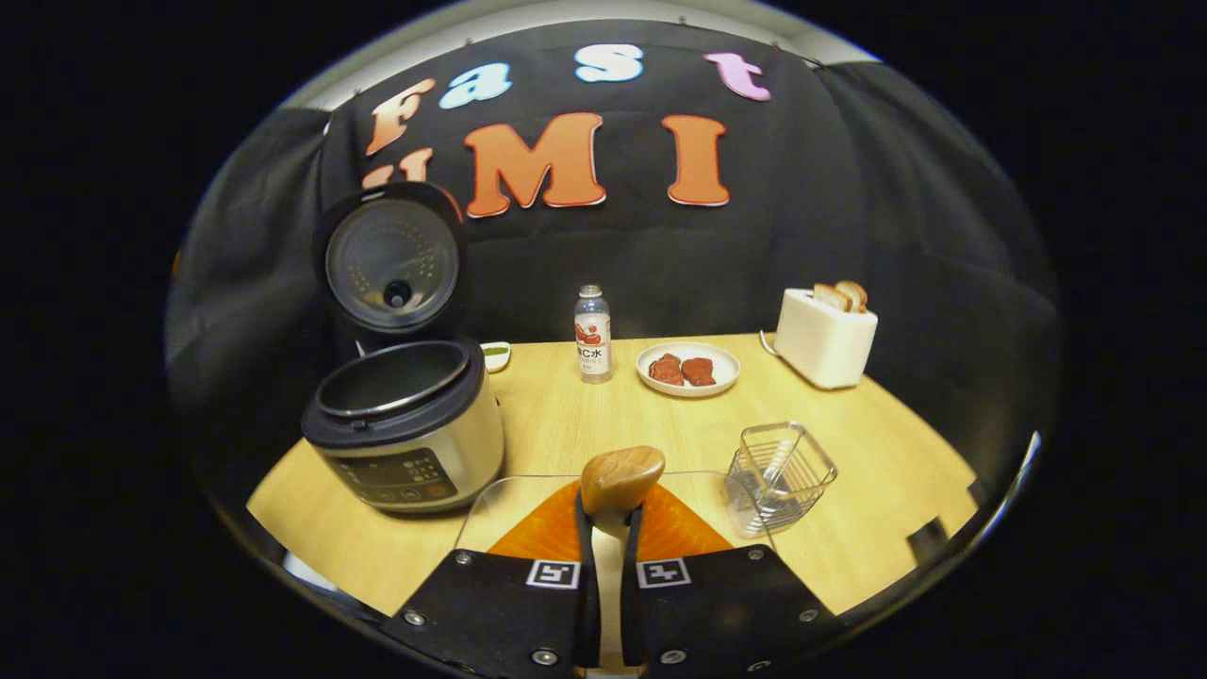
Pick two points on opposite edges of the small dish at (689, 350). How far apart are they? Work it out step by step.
Actual size: about 21.0 cm
Edges: (636, 369), (739, 369)
Apparent size = 739 - 636 = 103 px
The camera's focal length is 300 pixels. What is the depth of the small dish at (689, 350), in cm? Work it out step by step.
Distance = focal length * actual size / apparent size = 300 * 21.0 / 103 = 61.2 cm
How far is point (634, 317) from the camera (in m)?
0.80
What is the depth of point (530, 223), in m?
0.69
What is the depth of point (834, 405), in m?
0.41
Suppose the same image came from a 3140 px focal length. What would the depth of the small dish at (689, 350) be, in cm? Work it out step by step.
Distance = focal length * actual size / apparent size = 3140 * 21.0 / 103 = 640.2 cm
